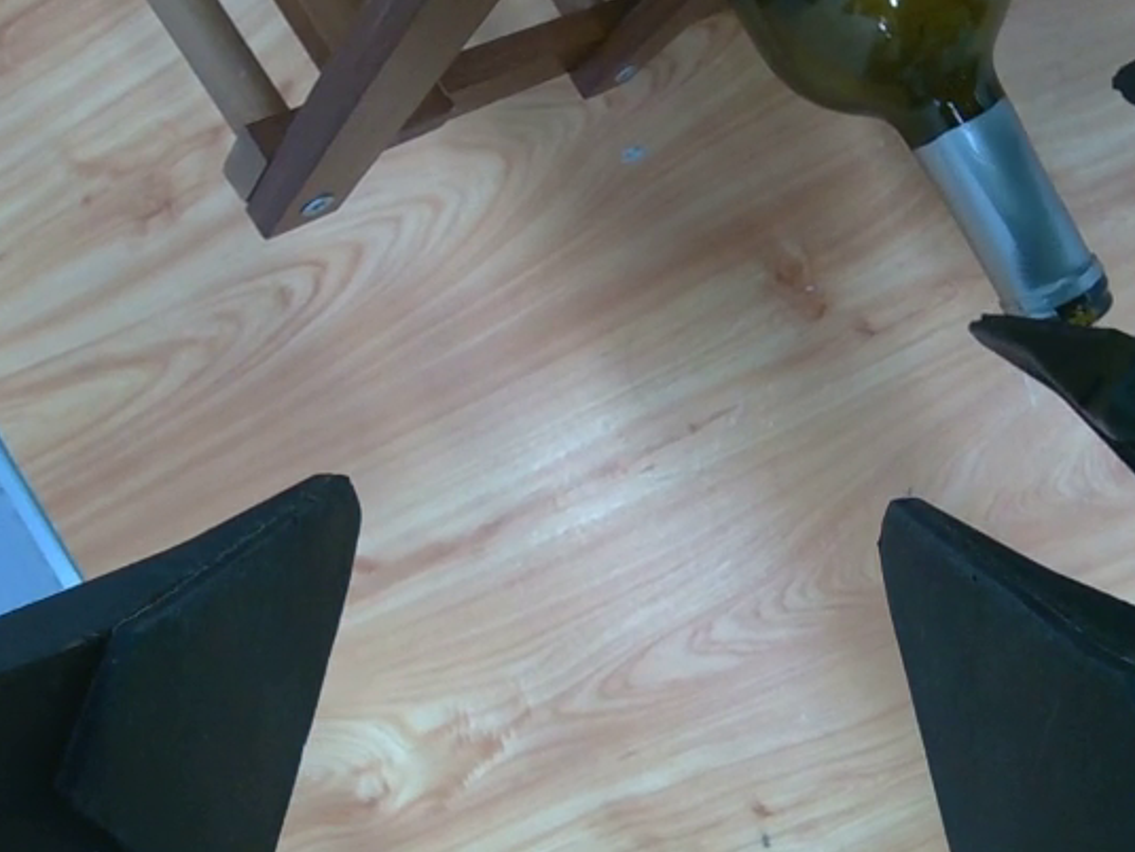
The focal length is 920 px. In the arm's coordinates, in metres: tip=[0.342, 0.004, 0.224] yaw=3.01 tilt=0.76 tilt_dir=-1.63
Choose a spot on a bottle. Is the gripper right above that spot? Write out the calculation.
Bottle: at (875, 5)
Spot straight below the gripper: (661, 381)
Error right in the image ~ 0.057 m
Error up in the image ~ 0.110 m
Image right, in the arm's axes = (cos(yaw), sin(yaw)) = (cos(3.01), sin(3.01)) = (-0.991, 0.131)
Image up, in the arm's axes = (-sin(yaw), cos(yaw)) = (-0.131, -0.991)
Move = error right * image right + error up * image up = 0.057 * (-0.991, 0.131) + 0.110 * (-0.131, -0.991) = (-0.071, -0.102) m
New position = tip + move = (0.342, 0.004) + (-0.071, -0.102) = (0.271, -0.098) m
Distance to move = sqrt((-0.071)**2 + (-0.102)**2) = 0.124 m
Lined up (within 0.02 m)? 0.124 >= 0.02, so no
